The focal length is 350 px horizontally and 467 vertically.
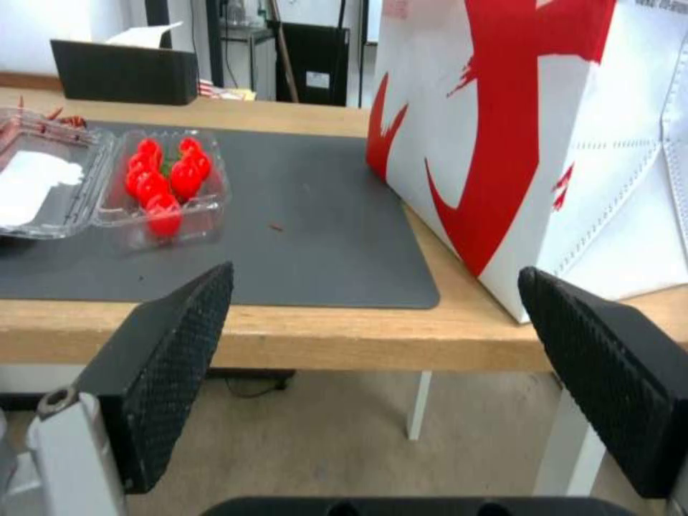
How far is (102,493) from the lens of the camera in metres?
0.061

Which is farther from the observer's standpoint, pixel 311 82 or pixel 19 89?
pixel 311 82

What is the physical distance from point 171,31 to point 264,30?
1476mm

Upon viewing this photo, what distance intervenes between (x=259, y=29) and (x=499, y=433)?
1947 millimetres

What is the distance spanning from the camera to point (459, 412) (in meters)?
1.260

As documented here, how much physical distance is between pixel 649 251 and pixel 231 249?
0.341 meters

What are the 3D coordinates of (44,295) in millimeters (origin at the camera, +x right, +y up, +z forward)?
(-215, -19, 246)

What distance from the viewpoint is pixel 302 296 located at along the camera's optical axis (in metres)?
0.263

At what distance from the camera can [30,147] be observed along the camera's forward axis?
34.9 centimetres

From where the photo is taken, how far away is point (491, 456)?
1.142m

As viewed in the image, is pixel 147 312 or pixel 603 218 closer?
pixel 147 312

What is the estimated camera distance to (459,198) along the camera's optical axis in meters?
0.292

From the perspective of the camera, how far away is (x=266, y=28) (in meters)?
2.222

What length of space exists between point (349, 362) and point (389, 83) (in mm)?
253

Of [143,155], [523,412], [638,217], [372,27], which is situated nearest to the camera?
[638,217]

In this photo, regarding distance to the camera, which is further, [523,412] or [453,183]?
[523,412]

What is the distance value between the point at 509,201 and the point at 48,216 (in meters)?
0.359

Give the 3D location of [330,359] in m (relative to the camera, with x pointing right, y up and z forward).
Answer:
(-0.010, -0.052, 0.240)

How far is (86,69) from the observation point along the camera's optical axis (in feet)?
2.189

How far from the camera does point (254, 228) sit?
339 mm

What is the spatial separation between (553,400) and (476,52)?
1391 millimetres

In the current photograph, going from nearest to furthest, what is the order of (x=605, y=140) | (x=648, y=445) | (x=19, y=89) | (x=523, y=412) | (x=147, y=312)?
1. (x=648, y=445)
2. (x=147, y=312)
3. (x=605, y=140)
4. (x=19, y=89)
5. (x=523, y=412)

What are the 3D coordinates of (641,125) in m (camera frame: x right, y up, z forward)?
(0.190, 0.065, 0.220)
